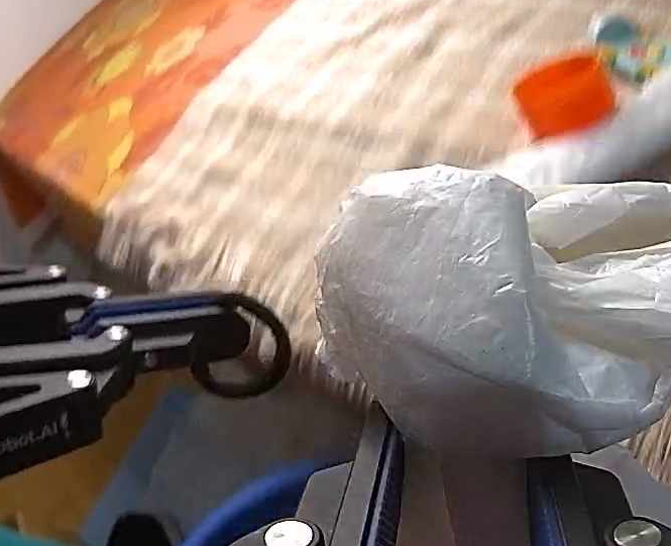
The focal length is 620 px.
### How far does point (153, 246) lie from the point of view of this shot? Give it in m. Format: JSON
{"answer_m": 0.37}

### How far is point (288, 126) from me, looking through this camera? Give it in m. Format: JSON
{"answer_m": 0.37}

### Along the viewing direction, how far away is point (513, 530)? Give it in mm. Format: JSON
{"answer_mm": 100}

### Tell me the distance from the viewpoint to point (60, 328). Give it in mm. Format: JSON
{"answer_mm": 202}

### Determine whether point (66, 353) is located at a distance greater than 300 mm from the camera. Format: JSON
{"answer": false}

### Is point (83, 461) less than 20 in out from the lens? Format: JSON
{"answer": false}

